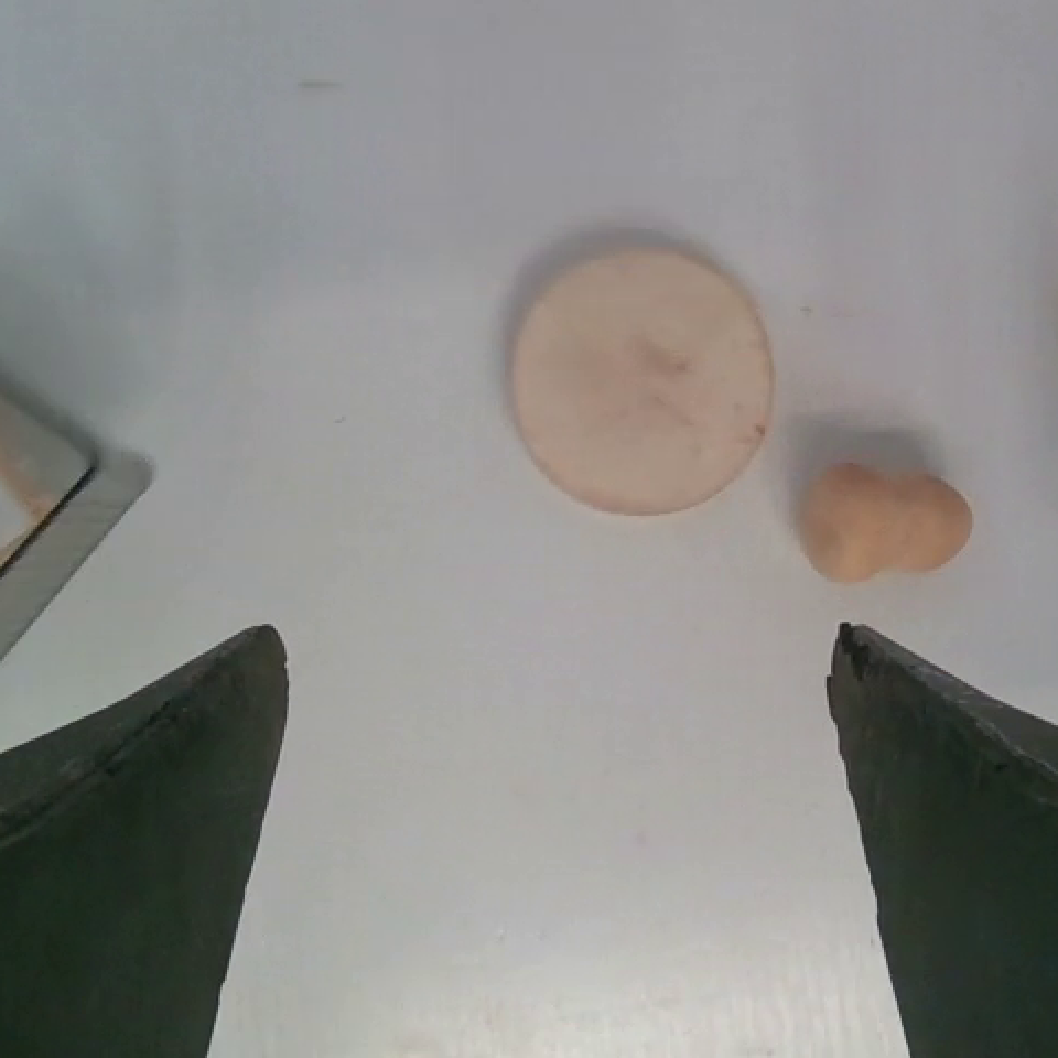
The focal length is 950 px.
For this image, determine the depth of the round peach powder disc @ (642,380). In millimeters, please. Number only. 318
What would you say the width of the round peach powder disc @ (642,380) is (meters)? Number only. 0.089
